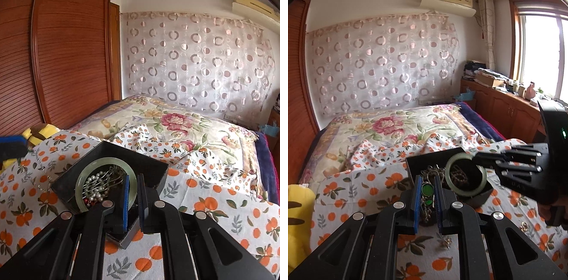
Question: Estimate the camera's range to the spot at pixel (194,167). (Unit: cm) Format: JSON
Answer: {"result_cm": 46.6}

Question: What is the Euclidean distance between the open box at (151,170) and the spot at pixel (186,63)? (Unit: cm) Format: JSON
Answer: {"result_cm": 187.4}

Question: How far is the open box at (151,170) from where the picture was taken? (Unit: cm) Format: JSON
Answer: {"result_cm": 20.2}

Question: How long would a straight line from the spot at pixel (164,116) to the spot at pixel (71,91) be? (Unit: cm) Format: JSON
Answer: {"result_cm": 77.9}

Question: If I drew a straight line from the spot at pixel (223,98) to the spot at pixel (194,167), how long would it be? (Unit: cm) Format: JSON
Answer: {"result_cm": 161.5}

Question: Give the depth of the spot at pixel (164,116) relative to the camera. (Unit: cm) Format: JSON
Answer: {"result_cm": 109.3}

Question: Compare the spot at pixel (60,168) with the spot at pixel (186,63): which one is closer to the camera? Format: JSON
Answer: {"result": "spot at pixel (60,168)"}

